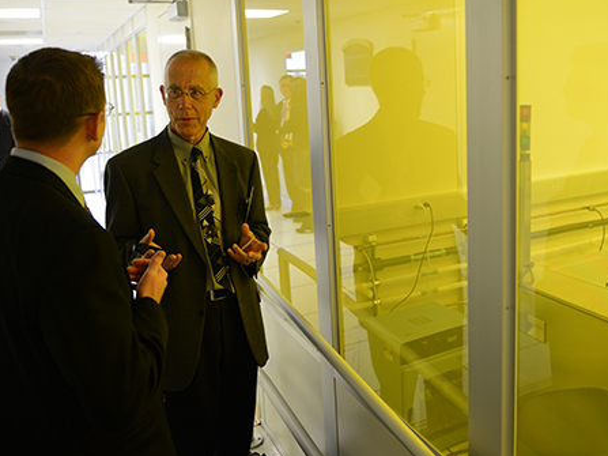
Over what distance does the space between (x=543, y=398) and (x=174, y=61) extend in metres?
1.64

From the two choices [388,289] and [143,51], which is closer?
[388,289]

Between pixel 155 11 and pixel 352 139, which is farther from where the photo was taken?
pixel 155 11

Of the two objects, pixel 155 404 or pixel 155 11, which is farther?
pixel 155 11

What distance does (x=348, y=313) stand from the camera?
7.22ft

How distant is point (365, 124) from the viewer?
191 cm

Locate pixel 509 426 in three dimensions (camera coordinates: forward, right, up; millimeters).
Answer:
(1307, 460, -446)

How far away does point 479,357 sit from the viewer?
137 cm

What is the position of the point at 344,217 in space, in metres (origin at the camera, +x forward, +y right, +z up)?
(2.15, 0.15, 0.04)

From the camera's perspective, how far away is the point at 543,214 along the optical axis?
1.23 m

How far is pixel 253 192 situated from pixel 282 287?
0.84 meters

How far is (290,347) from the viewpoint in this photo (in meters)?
2.90

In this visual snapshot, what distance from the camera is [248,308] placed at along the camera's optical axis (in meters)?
2.24

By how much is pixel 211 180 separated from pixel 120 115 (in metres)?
9.39

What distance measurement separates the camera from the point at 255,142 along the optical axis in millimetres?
3126

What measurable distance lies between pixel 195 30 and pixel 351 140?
8.32 ft

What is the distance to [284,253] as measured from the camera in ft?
9.59

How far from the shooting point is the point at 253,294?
7.47ft

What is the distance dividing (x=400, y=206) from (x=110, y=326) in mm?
898

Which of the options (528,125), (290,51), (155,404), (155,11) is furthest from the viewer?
(155,11)

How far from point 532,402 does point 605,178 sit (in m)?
0.52

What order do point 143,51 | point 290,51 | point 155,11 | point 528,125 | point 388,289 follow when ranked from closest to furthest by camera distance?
point 528,125 < point 388,289 < point 290,51 < point 155,11 < point 143,51

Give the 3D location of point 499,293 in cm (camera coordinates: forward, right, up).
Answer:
(126, 42, -14)
